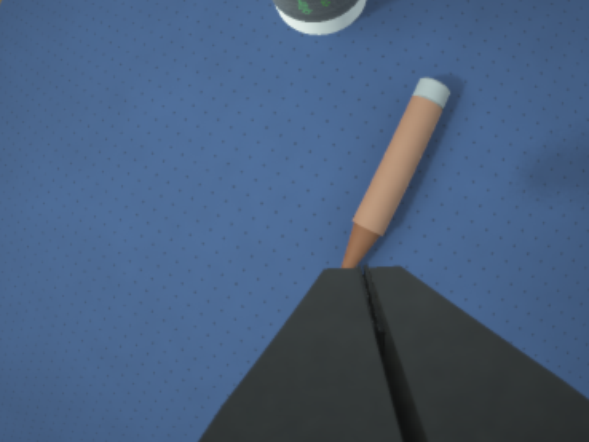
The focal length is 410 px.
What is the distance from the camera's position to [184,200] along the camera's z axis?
0.678 ft

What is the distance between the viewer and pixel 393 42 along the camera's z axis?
182 mm

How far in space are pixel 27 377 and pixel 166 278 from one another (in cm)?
15.1

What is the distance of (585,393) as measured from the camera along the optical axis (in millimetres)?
169

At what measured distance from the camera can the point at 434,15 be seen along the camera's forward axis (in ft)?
0.582

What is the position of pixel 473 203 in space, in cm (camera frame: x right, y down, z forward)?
(8.3, -0.7, 17.9)

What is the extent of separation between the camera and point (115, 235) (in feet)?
0.710

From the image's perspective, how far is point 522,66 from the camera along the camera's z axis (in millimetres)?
170

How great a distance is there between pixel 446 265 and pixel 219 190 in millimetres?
115

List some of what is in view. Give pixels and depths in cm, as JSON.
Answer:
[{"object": "marker", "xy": [396, 168], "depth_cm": 17.0}]

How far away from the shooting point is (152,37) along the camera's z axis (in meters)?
0.208

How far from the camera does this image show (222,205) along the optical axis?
203 millimetres

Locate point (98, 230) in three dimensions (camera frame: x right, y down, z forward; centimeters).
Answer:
(-11.3, 0.8, 21.9)

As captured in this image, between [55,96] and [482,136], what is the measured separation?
9.85 inches

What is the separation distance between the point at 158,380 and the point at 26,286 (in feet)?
0.367
